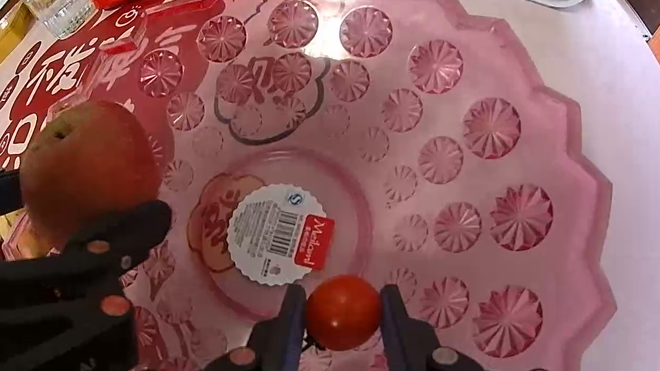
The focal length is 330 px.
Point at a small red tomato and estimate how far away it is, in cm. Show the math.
Position in the image: (344, 308)
Opposite edges: (317, 287), (368, 338)
Apparent size = sqrt((368 - 317)**2 + (338 - 287)**2) = 72 px
Physical size ~ 2.5 cm
Depth = focal length * physical size / apparent size = 330 * 2.5 / 72 = 11.5 cm
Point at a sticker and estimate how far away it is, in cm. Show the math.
Position in the image: (279, 228)
Opposite edges: (265, 284), (292, 185)
Apparent size = sqrt((292 - 265)**2 + (284 - 185)**2) = 103 px
Physical size ~ 5.3 cm
Depth = focal length * physical size / apparent size = 330 * 5.3 / 103 = 17.0 cm
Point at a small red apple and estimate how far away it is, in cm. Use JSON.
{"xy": [89, 163], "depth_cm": 9.1}
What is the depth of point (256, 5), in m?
0.16
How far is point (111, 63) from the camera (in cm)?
14.0
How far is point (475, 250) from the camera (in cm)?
13.1
